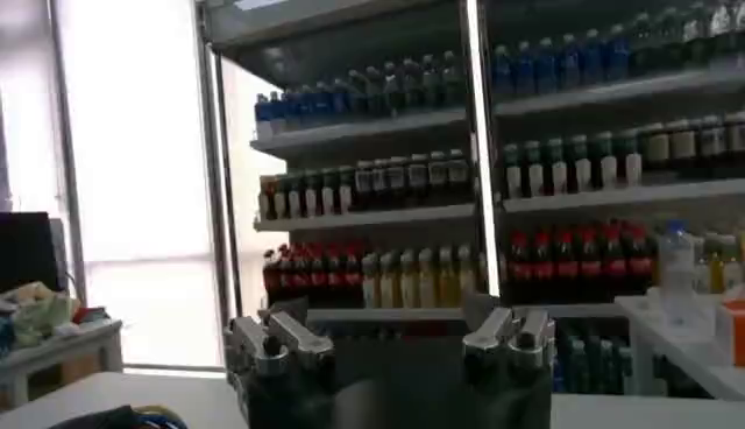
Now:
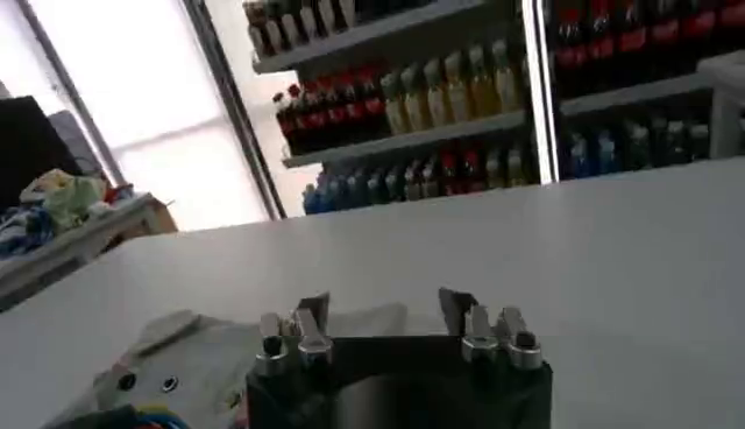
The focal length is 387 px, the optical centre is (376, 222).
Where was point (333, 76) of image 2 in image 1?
[322, 245]
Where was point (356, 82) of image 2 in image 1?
[341, 255]
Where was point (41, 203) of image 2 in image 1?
[9, 315]
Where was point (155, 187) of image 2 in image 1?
[115, 307]
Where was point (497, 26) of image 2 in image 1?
[465, 236]
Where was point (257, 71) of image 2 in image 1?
[256, 228]
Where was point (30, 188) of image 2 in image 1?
[4, 297]
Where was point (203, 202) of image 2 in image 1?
[159, 332]
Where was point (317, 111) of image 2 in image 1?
[301, 273]
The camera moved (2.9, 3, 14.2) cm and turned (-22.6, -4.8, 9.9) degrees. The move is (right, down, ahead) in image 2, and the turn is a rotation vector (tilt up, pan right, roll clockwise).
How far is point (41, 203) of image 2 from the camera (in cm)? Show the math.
Match in image 1: (9, 315)
Lens distortion: small
With the camera's turn undone = (9, 315) rotated by (22.6, 4.8, -9.9) degrees = (86, 213)
Disparity in x = 86 - 41 = 45 px
Pixels from centre = 86 - 376 = -290 px
Depth = (focal length · move right - pixels from centre · move ahead) / disparity = (387 · 2.9 - (-290) · 14.2) / 45 = (1122.3 - (-4118)) / 45 = 5240.3 / 45 = 116.5 cm
